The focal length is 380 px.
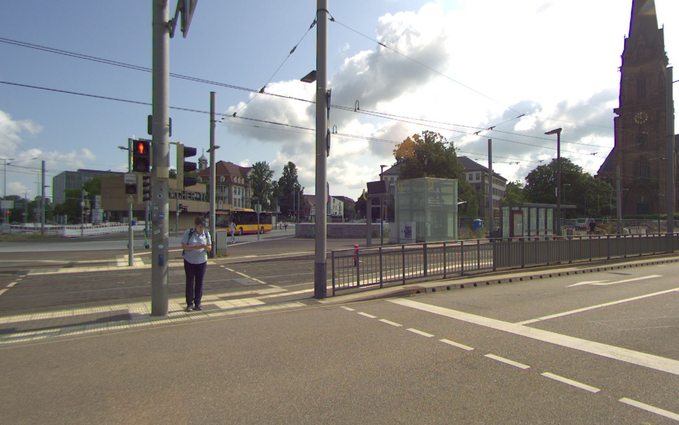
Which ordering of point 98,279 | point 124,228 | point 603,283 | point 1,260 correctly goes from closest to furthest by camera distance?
point 603,283 < point 98,279 < point 1,260 < point 124,228

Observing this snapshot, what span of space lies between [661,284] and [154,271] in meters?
14.5

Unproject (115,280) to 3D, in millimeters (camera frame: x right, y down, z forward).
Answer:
(-6156, 1810, 10480)

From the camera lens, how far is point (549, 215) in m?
32.2

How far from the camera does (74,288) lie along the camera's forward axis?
9.51m

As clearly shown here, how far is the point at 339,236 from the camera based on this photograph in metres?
34.3

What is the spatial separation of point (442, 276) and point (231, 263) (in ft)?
18.4

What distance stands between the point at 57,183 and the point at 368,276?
1557 inches

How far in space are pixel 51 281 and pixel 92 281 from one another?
109 centimetres

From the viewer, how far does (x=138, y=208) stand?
59374mm

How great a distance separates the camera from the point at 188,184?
60233 millimetres

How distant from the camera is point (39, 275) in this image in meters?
11.5

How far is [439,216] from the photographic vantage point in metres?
25.3

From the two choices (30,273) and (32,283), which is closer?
(32,283)

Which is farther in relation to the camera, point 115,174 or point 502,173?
point 115,174

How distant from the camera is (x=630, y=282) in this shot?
9839mm

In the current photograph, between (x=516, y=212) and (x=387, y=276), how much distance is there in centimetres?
2300

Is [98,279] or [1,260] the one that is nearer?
[98,279]

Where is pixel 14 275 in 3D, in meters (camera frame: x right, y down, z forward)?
(-9.64, 1.80, 11.32)

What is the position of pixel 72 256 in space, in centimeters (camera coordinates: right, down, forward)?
(-1058, 169, 1509)

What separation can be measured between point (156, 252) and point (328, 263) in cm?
820

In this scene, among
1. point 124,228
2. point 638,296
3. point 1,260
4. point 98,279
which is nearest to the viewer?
point 638,296

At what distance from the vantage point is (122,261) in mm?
14316
